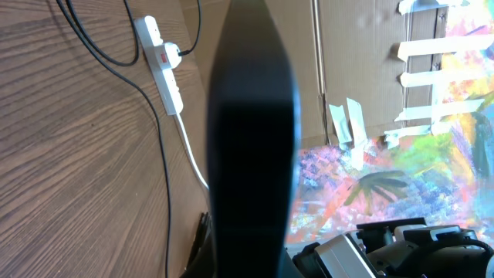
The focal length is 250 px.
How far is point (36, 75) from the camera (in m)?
0.257
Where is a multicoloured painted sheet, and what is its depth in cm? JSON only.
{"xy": [426, 178], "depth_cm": 112.0}
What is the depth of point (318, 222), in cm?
123.5
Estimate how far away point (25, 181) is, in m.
0.228
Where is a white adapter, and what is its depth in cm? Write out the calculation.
Location: (162, 52)
Opposite edges: (149, 15), (182, 108)
Apparent size = sqrt((182 - 149)^2 + (108 - 15)^2) = 99 px
Physical size: about 20.6 cm
Depth = focal length * physical size / apparent size = 250 * 20.6 / 99 = 52.0 cm
